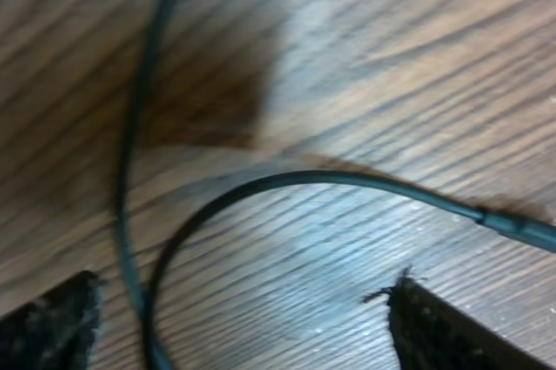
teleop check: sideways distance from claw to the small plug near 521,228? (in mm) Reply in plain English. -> The TCP must translate sideways to align with the small plug near 521,228, by 98 mm right.
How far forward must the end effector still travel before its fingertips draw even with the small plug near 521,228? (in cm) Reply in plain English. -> Projected onto the approach axis, the distance from the fingertips to the small plug near 521,228 comes to 4.0 cm.
